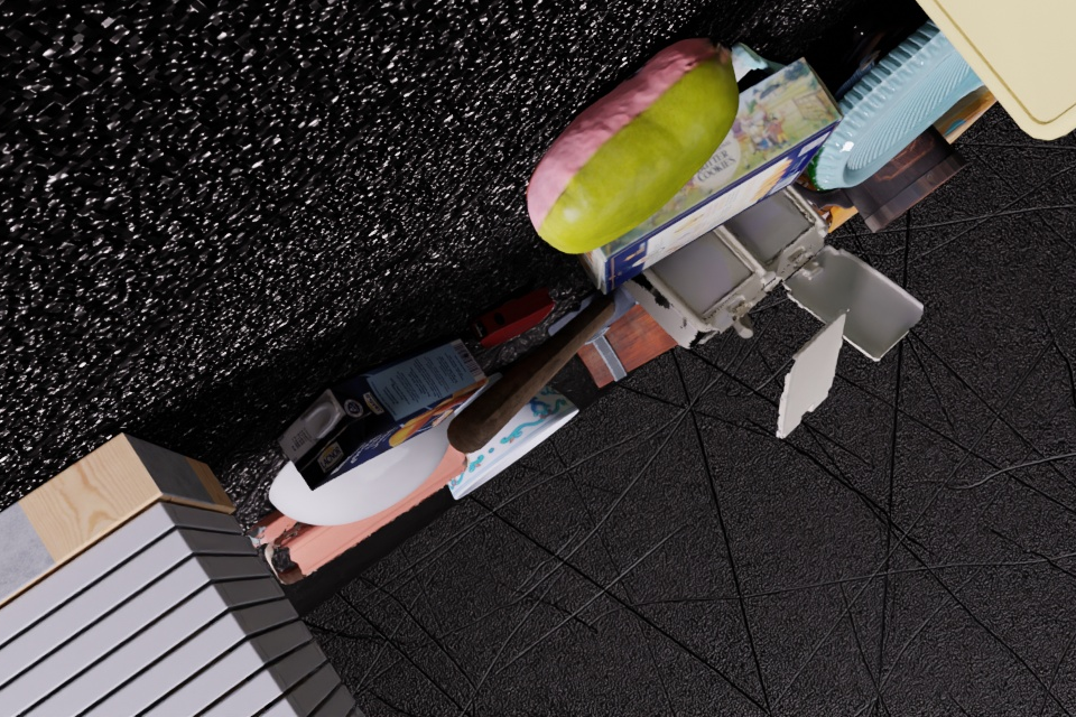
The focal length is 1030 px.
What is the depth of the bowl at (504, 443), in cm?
98.0
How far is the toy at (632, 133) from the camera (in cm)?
43.9
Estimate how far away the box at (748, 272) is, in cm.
68.5
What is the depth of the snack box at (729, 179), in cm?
59.1
